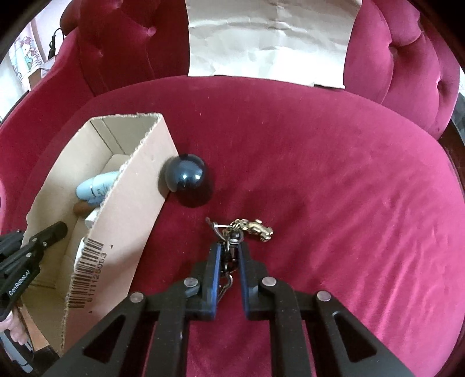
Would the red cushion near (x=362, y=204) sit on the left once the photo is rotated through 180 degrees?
yes
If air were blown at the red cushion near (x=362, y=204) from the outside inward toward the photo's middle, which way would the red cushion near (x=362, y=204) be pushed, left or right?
left
